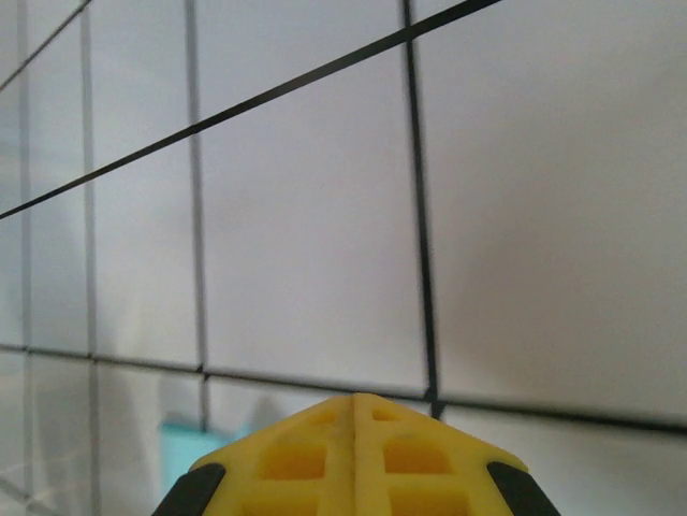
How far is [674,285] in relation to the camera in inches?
3.22

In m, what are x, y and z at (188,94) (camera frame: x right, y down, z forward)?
(-0.066, -0.071, 0.178)

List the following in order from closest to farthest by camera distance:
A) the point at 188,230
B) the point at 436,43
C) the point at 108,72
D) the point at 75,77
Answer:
the point at 436,43, the point at 188,230, the point at 108,72, the point at 75,77

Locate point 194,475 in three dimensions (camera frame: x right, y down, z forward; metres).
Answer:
(-0.022, 0.031, 0.062)

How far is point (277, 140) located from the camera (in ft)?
0.481

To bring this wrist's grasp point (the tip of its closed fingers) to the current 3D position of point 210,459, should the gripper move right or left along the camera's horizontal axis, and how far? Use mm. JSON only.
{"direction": "left", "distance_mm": 23}

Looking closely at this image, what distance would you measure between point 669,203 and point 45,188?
0.321 metres

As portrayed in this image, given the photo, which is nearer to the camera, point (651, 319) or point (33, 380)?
point (651, 319)

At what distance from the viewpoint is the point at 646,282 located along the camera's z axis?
8.4 centimetres

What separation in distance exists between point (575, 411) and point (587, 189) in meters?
0.048

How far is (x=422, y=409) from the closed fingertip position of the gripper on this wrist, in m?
0.028

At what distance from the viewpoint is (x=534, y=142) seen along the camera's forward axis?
0.319ft

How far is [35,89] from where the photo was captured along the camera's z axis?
0.284 m

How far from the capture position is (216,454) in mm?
68

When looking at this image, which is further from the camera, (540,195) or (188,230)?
(188,230)

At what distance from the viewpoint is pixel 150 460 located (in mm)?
193

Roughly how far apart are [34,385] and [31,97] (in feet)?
0.640

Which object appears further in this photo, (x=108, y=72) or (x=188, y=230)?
(x=108, y=72)

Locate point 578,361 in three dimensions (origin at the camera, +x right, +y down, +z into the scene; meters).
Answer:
(0.051, 0.021, 0.091)

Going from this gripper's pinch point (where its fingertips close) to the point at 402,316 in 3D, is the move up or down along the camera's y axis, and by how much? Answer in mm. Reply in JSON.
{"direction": "up", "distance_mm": 20}

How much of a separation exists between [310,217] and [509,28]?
2.95 inches

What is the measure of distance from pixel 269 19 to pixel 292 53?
19mm

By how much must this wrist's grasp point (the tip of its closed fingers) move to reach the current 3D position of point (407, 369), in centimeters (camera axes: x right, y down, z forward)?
(1.5, -0.5, 2.3)

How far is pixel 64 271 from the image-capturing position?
0.826ft

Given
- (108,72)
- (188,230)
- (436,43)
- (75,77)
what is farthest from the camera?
(75,77)

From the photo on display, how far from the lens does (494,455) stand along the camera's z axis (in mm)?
65

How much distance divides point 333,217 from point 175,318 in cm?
9.3
